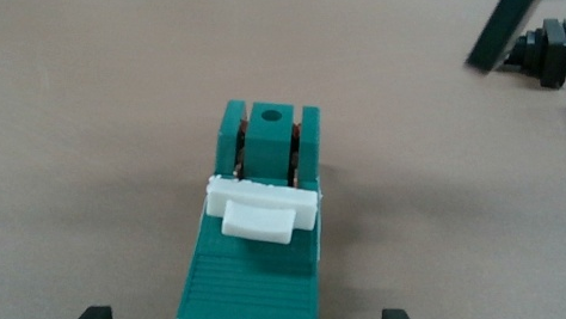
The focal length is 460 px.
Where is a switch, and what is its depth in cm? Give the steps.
Position in the image: (252, 270)
Opposite edges: (197, 238), (319, 244)
Span in pixels = √((319 − 197)² + (244 − 238)²) = 122 px
Real span ≈ 4.3 cm
Distance from the camera = focal length × real span / span in pixels = 460 × 4.3 / 122 = 16.2 cm
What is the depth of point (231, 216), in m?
0.150
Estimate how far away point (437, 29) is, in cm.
40.7
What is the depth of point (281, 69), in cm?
33.5
